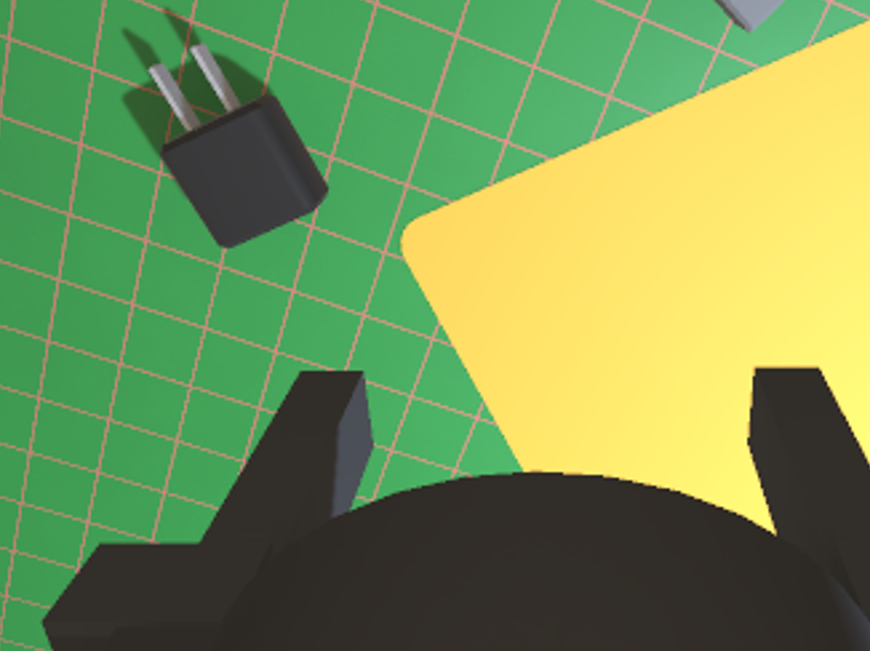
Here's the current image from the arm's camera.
Question: Tell me whether pixel (679,38) or pixel (108,489) is closer to the end effector's fingertips.
Answer: pixel (679,38)

Question: Left/right offset of the charger with respect to the end effector? Report lengths in m. A rough figure will do. Just the number. Count left as positive.
Answer: 0.09

Question: wrist camera: gripper needs up or down to point at the charger?
Answer: up

